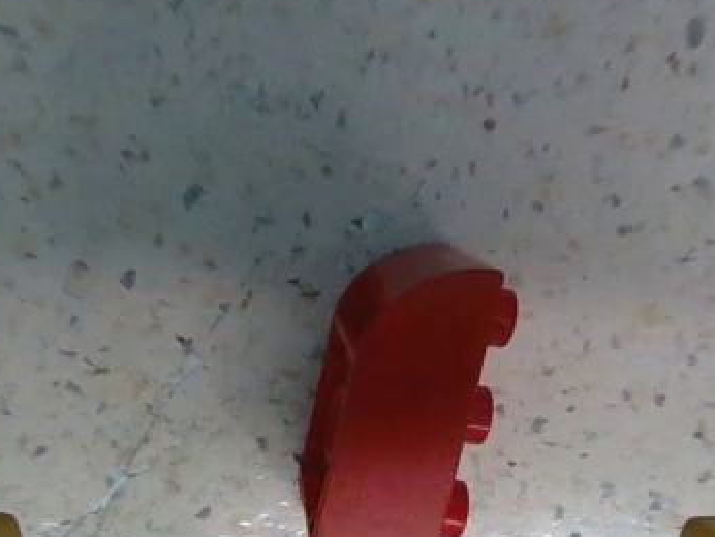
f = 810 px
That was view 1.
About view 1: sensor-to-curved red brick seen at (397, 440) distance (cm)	12
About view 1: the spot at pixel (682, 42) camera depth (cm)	15
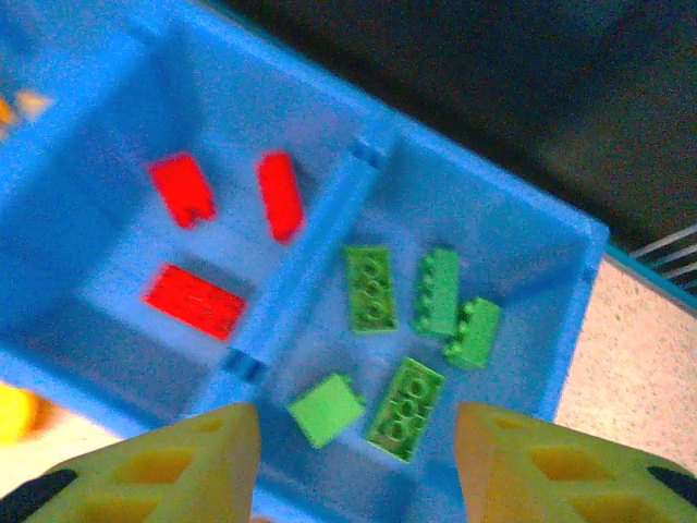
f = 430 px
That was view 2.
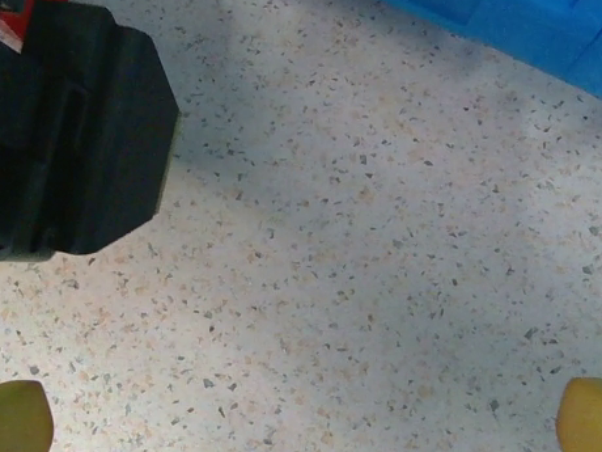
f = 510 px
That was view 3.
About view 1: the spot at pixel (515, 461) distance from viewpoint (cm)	15
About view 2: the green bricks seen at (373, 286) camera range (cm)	32
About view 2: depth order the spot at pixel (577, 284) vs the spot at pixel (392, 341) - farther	spot at pixel (392, 341)
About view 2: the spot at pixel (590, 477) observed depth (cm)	7
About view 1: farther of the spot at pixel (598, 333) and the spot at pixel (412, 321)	spot at pixel (598, 333)
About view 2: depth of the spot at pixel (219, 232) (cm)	33
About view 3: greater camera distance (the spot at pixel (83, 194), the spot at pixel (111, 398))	spot at pixel (111, 398)
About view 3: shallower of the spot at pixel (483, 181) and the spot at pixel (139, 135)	spot at pixel (139, 135)
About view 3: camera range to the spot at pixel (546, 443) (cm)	19
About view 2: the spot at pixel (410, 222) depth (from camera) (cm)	34
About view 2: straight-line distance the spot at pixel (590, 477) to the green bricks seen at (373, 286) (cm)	25
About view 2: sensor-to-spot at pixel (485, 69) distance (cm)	33
